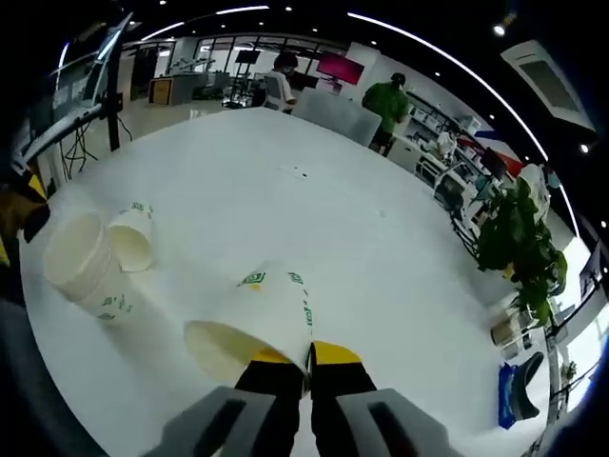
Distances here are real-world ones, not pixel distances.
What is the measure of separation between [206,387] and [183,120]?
3.580 metres

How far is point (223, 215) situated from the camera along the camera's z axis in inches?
11.18

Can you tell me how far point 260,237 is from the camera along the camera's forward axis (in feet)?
0.918

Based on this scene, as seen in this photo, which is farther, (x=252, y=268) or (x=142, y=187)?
(x=142, y=187)

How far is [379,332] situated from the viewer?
233 mm

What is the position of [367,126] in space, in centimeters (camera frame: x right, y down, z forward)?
(30.1, -57.3, 81.7)

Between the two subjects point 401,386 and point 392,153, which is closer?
point 401,386

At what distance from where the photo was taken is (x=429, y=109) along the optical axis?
3.108 m

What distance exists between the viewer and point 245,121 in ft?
2.060

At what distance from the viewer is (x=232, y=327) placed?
0.077 metres

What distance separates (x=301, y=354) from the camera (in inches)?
3.31

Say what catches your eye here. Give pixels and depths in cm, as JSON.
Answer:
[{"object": "white printed paper cup", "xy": [257, 319], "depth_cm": 8.4}]

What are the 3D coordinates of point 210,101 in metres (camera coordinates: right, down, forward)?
(-2.299, -3.434, 3.495)

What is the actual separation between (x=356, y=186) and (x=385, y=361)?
1.386 feet

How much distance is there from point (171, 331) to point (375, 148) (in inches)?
95.20

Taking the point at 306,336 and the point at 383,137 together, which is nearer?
the point at 306,336

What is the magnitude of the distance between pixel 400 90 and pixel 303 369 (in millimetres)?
2399

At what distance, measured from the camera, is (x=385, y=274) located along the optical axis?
0.310m
